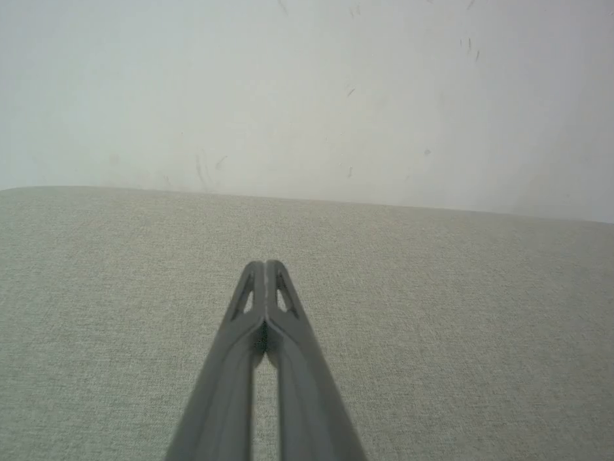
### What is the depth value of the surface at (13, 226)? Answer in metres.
I'd estimate 0.304 metres.

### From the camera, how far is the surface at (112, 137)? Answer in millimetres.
Looks like 521 millimetres.

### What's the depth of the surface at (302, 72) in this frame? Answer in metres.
Looks like 0.498 metres.

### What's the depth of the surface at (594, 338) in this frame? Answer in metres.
Close to 0.268 metres.

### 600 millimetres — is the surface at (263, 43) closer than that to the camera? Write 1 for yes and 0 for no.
1

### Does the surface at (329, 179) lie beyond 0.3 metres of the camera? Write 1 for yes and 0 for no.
1

